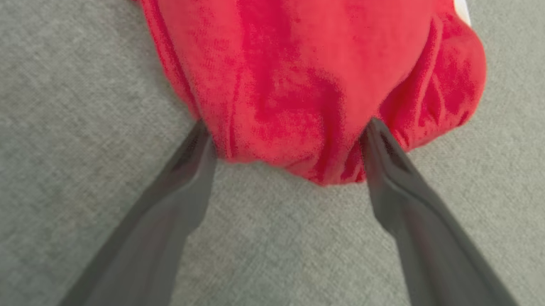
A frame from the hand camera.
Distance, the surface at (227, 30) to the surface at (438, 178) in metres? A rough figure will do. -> 0.11 metres
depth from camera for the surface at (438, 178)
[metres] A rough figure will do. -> 0.15 metres
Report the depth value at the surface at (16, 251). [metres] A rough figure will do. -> 0.09 metres
